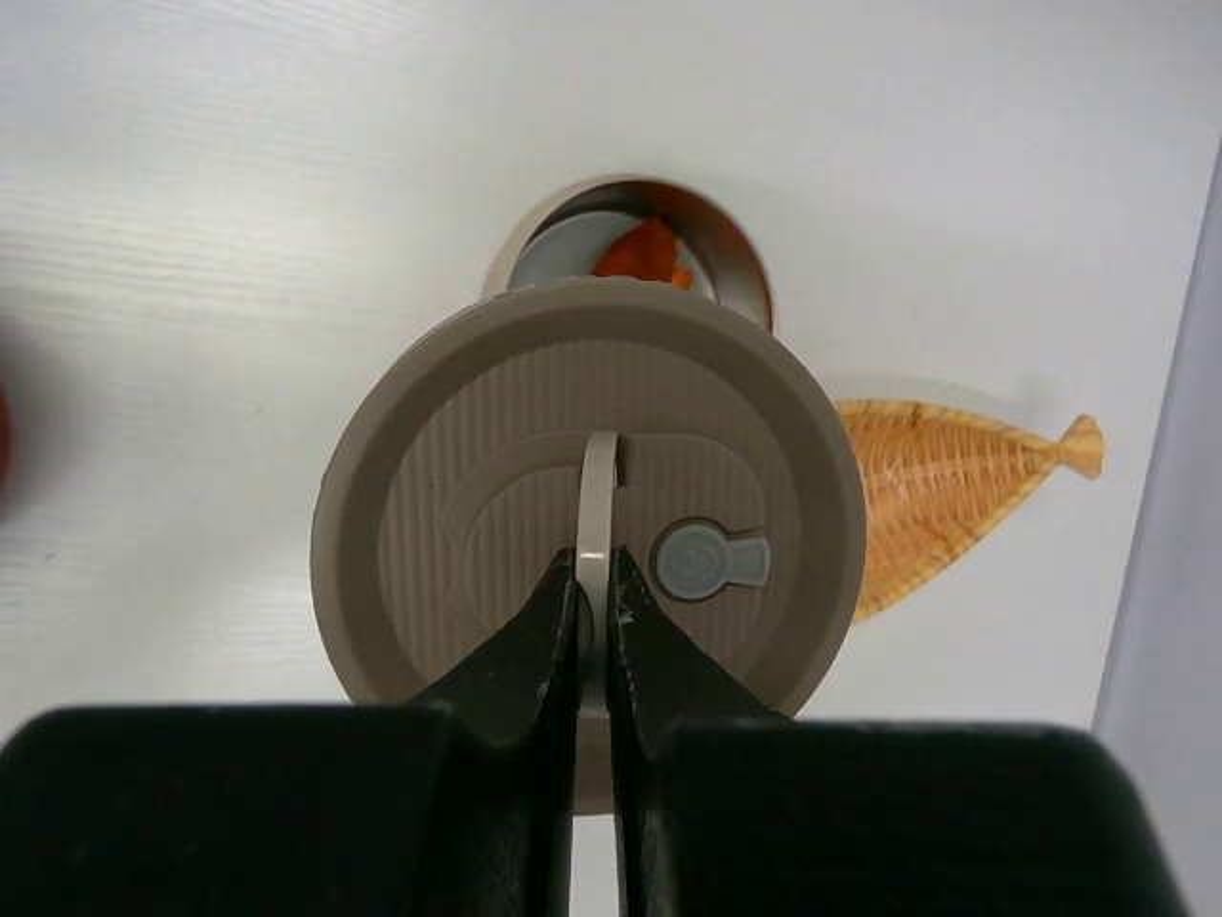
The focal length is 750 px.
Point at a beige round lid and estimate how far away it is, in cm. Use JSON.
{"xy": [447, 501], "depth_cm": 15.8}
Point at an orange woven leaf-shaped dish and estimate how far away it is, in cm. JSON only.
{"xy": [948, 472], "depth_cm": 36.4}
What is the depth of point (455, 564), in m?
0.158
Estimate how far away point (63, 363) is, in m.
0.274
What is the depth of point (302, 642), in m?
0.312
